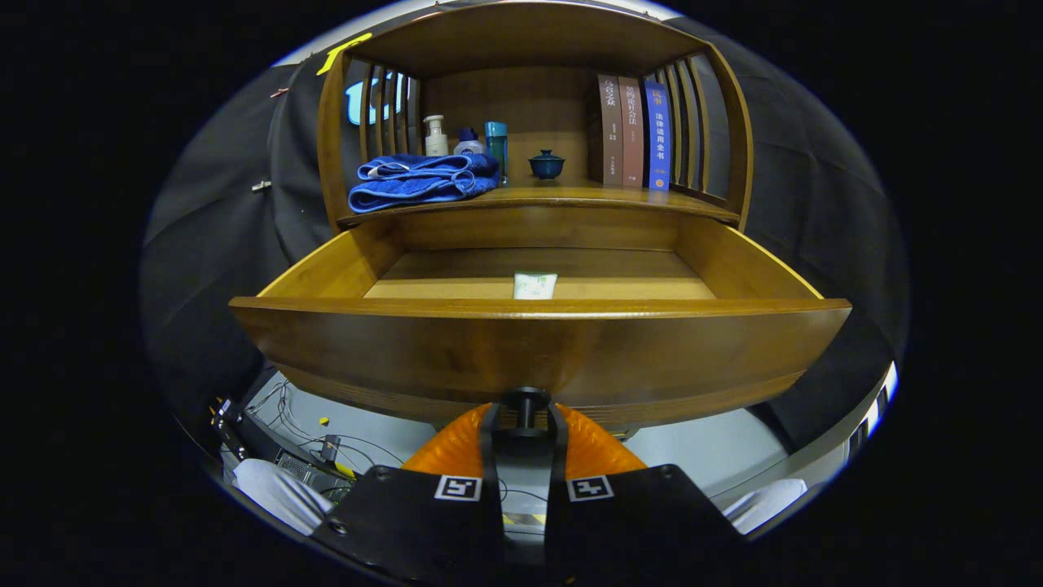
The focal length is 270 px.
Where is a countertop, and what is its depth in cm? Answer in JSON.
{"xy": [570, 196], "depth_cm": 27.2}
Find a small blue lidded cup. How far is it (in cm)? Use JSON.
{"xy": [546, 165], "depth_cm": 43.0}
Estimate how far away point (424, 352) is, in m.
0.130
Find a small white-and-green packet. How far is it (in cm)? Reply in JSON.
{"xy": [534, 285], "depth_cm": 29.9}
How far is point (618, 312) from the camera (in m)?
0.114
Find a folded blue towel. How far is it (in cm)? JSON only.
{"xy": [424, 181], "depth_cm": 26.3}
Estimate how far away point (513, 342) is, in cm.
12.3
